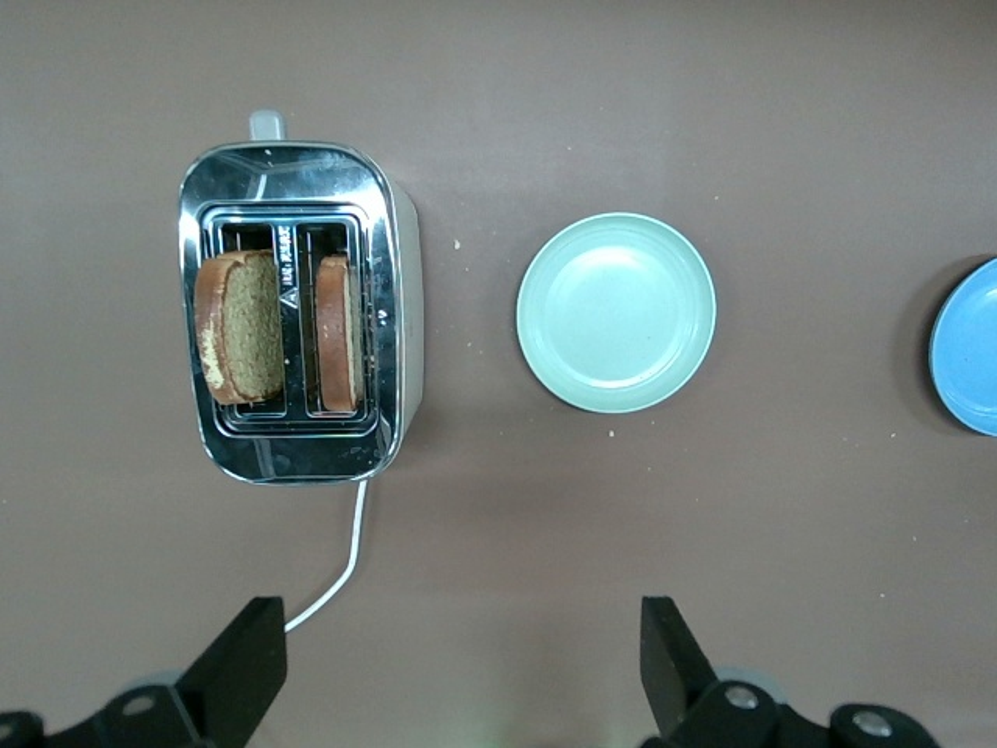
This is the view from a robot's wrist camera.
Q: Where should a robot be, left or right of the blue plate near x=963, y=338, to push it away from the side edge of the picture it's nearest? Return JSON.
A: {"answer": "right"}
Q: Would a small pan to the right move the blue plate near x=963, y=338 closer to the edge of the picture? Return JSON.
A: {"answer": "no"}
